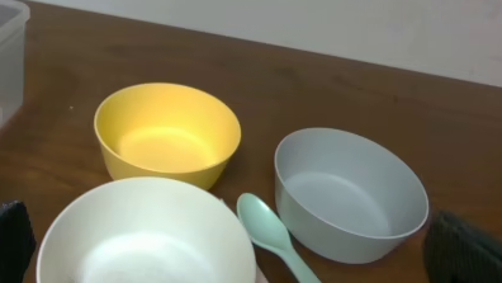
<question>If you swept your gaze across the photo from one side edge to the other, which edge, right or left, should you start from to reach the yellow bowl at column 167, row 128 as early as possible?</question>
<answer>left</answer>
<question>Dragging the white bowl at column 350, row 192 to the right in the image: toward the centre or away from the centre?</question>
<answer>away from the centre</answer>
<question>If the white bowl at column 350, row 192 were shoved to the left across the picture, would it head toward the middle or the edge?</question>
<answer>the middle</answer>
